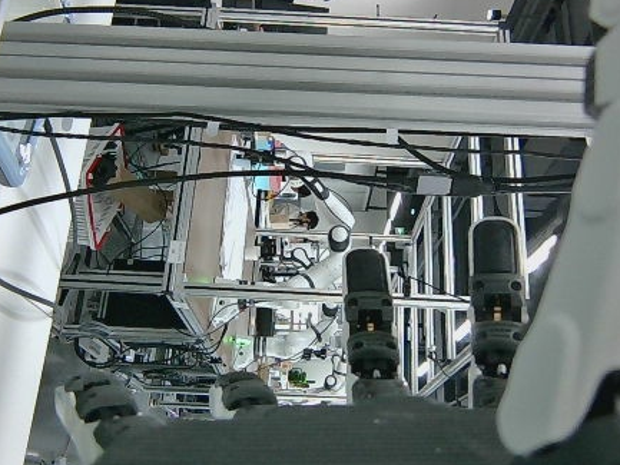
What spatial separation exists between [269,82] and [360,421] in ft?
1.24

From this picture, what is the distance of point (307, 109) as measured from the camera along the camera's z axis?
469 millimetres

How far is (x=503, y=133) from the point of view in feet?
1.59

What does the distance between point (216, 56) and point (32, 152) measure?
1.414 feet

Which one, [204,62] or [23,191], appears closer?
[204,62]

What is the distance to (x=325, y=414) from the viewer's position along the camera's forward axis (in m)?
0.12

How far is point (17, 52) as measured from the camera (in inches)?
18.58

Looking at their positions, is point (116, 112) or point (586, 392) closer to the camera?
point (586, 392)

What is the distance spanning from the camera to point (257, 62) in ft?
1.55

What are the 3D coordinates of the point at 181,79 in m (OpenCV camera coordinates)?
(-0.092, -0.109, 0.472)

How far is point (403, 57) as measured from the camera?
47.9 centimetres

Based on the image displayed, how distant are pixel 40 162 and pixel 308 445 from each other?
0.98 m

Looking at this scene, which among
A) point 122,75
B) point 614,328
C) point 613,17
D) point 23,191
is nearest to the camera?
point 614,328

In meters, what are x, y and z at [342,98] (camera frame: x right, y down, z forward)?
(0.023, -0.095, 0.468)

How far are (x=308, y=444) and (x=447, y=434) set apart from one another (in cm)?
2.4

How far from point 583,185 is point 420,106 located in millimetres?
369

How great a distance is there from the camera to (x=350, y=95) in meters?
0.47

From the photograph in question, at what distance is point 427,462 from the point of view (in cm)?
10.7

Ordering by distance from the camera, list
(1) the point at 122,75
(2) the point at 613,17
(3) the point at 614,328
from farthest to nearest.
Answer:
(1) the point at 122,75 → (2) the point at 613,17 → (3) the point at 614,328

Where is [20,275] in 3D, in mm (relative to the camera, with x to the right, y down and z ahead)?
(-437, 65, 1004)

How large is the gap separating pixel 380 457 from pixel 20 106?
1.458 feet

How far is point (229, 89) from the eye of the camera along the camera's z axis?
1.542 feet

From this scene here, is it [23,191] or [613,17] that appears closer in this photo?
[613,17]
